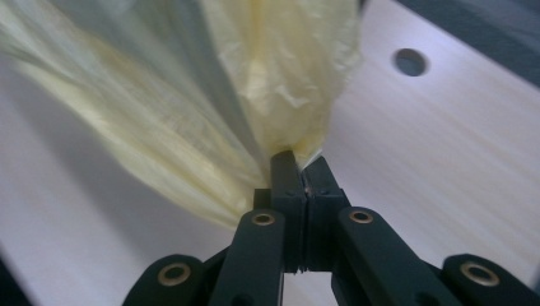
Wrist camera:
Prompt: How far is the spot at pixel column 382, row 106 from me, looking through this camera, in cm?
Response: Roughly 36cm

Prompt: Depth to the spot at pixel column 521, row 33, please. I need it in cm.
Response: Roughly 125cm

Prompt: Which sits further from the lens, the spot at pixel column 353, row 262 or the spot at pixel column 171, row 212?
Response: The spot at pixel column 171, row 212

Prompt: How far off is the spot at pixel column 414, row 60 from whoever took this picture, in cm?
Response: Roughly 39cm

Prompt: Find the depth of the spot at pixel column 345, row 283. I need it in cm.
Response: Roughly 7cm

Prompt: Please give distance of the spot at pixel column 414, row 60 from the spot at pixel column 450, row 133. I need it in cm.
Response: Roughly 12cm

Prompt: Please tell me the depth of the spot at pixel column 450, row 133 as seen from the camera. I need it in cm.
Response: Roughly 35cm

